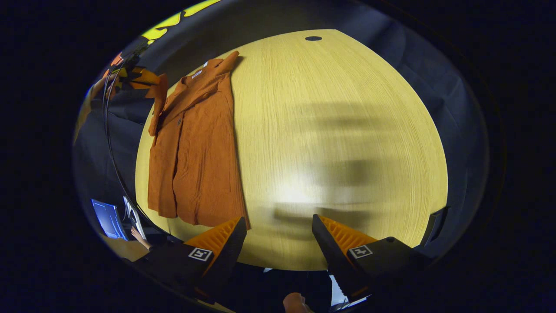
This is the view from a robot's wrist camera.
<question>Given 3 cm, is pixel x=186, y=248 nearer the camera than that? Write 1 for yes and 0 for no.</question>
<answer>0</answer>
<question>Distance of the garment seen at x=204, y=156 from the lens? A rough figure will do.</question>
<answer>26 cm.</answer>
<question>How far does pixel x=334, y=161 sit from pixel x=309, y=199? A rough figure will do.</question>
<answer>7 cm.</answer>
